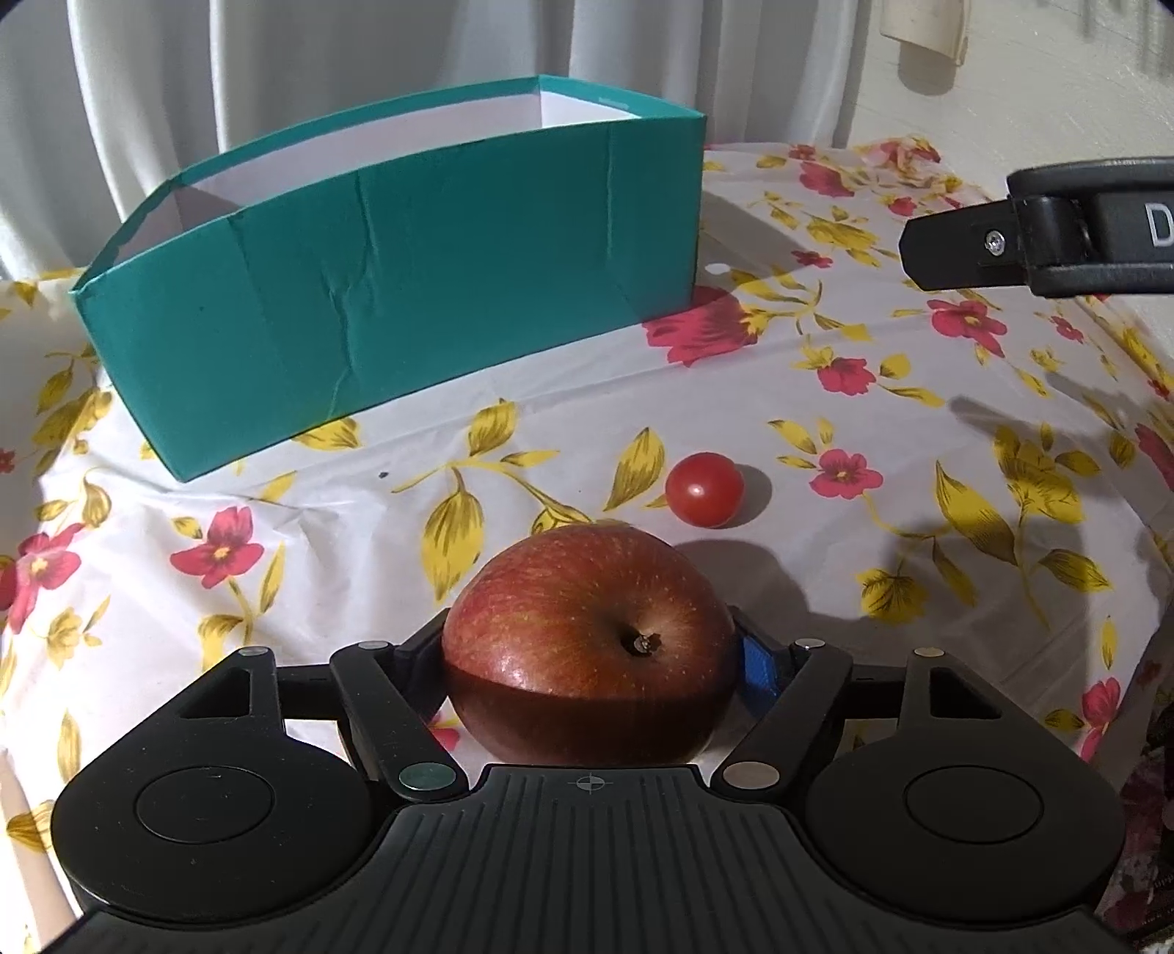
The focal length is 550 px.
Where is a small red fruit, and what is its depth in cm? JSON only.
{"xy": [703, 488], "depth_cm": 18.0}
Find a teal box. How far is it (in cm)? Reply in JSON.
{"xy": [344, 263], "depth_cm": 18.2}
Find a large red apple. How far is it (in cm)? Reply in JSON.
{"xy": [588, 647], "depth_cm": 10.1}
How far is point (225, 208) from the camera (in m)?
0.286
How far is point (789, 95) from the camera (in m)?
0.550
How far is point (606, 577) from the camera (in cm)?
11.1
